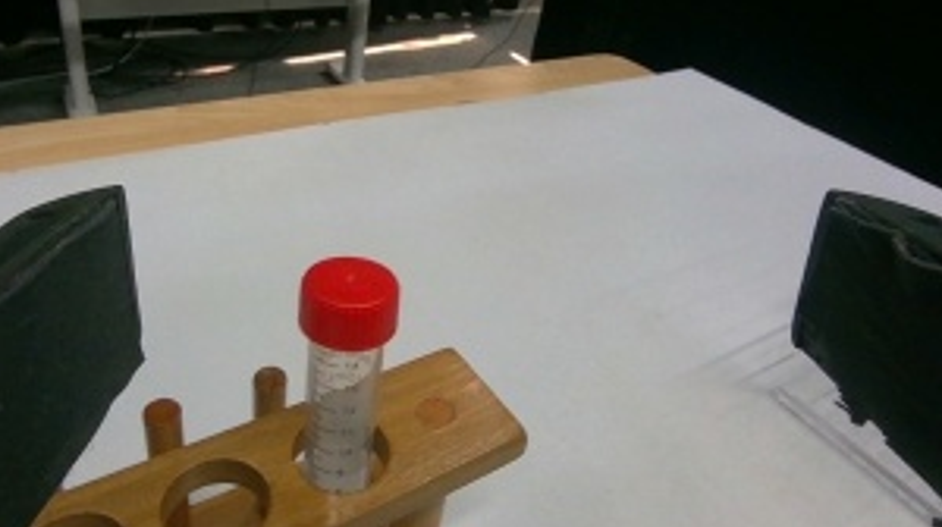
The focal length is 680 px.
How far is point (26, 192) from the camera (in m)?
0.374
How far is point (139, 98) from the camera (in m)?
1.802
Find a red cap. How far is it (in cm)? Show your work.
Location: (350, 287)
Opposite edges: (303, 304), (397, 304)
Span in pixels = 397 - 303 = 94 px
Physical span: about 1.9 cm
Distance from the camera = focal length * physical span / span in pixels = 680 * 1.9 / 94 = 13.7 cm
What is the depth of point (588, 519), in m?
0.248
